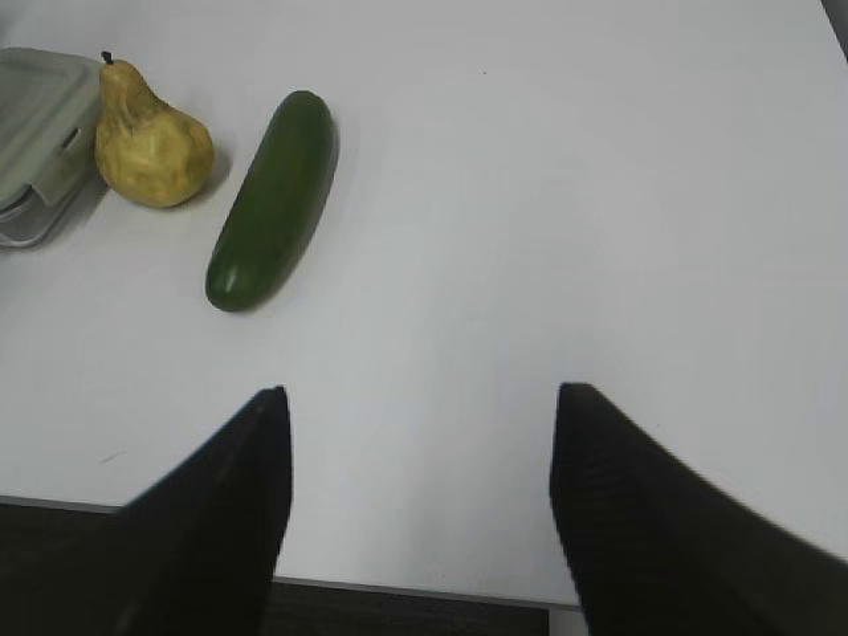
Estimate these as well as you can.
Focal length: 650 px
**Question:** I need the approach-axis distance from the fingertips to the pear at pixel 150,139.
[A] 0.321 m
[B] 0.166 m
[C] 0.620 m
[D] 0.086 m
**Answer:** A

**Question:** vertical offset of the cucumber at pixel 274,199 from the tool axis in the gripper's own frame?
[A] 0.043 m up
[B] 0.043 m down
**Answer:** B

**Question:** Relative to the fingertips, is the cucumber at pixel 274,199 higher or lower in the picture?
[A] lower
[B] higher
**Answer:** B

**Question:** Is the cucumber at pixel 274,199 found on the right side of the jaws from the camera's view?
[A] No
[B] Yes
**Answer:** A

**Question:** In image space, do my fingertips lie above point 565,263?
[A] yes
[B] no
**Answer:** B

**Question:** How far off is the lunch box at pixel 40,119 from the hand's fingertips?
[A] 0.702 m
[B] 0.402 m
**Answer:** B

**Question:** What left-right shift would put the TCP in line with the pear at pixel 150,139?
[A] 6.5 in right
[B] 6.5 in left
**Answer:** B

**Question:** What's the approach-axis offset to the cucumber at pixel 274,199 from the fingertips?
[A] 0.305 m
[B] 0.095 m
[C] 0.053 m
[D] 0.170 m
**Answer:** A

